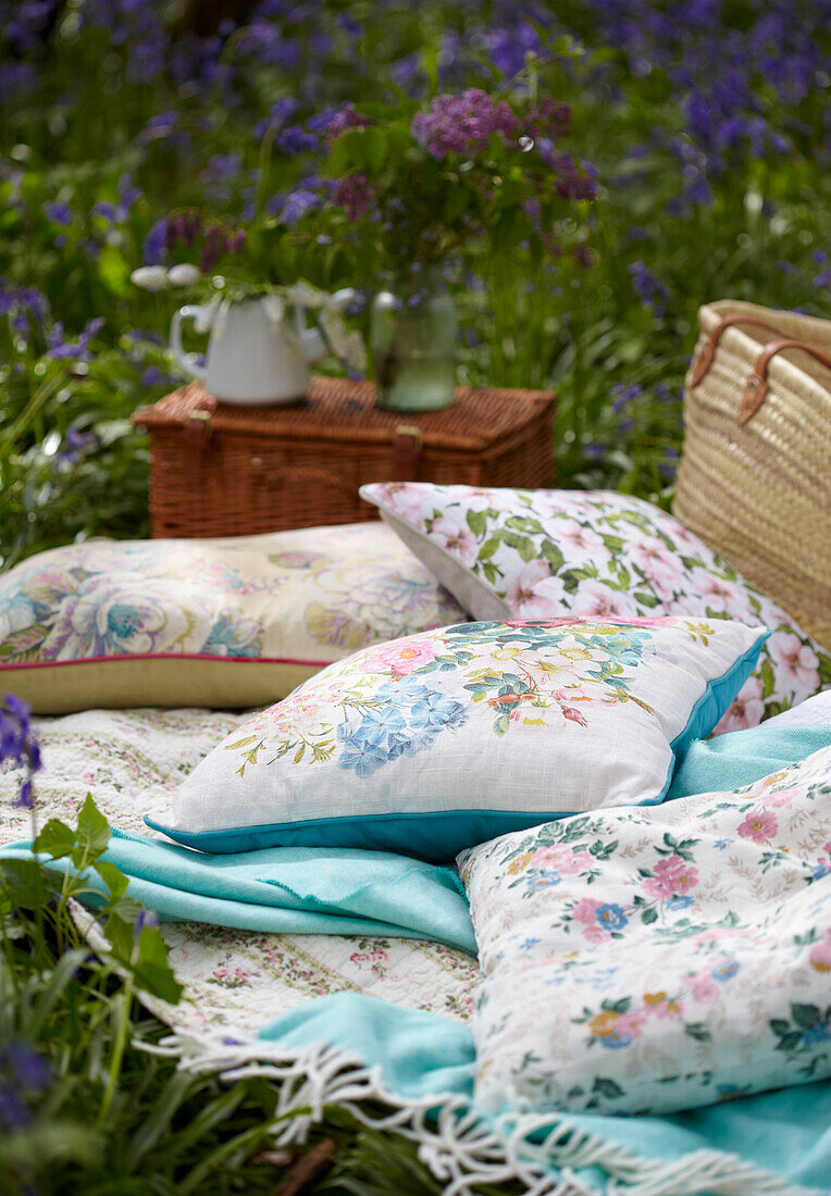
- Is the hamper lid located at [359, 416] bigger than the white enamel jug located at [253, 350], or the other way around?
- The hamper lid.
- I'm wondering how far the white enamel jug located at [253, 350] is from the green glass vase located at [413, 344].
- Approximately 0.2 meters.
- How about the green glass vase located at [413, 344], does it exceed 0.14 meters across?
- Nope.
